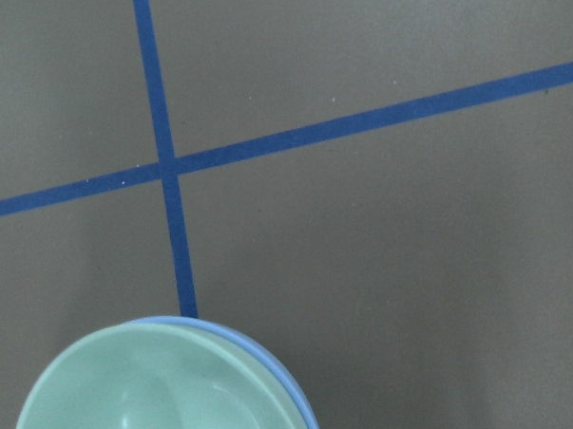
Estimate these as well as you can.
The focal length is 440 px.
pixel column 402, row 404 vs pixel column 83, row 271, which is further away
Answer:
pixel column 83, row 271
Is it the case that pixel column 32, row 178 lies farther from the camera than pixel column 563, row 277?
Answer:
yes
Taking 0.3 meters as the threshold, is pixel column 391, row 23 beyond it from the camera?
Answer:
no
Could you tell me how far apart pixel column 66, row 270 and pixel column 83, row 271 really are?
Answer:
about 0.011 meters
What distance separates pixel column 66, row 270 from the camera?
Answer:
about 0.256 meters
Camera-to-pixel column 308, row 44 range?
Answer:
about 0.240 meters
